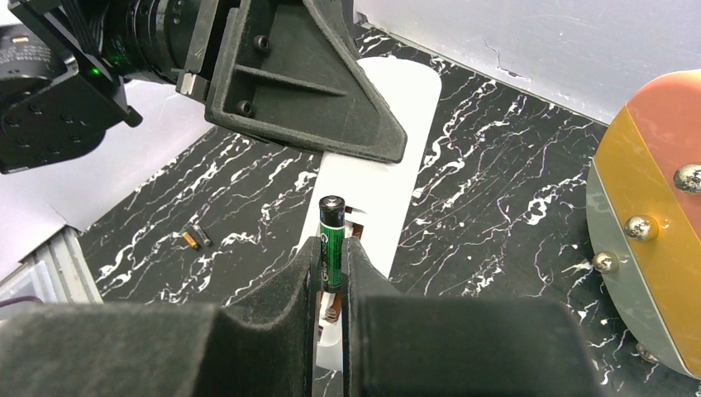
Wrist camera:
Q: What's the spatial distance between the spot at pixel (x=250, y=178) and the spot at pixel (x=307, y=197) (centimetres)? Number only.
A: 12.1
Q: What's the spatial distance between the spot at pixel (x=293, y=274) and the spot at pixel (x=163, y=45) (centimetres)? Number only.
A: 15.4
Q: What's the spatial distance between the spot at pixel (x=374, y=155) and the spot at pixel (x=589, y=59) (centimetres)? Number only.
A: 51.4
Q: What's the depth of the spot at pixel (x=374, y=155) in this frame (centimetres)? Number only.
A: 14.4
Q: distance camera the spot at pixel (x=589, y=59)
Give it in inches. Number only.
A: 19.6
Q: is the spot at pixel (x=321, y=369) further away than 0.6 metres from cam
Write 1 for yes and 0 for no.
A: 0
